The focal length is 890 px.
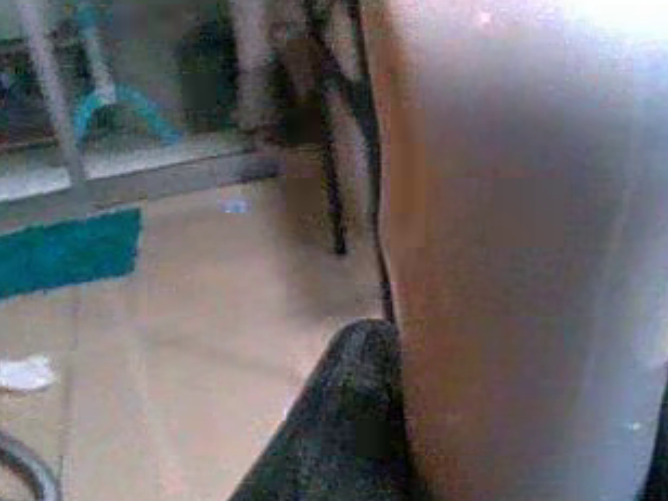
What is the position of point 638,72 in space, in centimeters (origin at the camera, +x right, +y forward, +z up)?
(1.9, 5.4, 1.1)

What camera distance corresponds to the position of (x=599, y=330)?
5.5 cm

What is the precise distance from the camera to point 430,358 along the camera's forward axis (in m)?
0.060

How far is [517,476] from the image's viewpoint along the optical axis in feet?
0.196

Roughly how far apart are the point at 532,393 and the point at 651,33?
0.080 feet

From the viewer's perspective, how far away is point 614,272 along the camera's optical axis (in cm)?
5.4

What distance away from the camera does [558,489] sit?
2.36 inches

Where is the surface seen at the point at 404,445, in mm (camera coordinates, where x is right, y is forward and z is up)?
(6, 68, -15)

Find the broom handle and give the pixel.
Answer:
[567,196]

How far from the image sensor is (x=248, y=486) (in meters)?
0.067

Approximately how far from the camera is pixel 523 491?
0.060m

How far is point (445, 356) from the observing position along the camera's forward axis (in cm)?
5.9
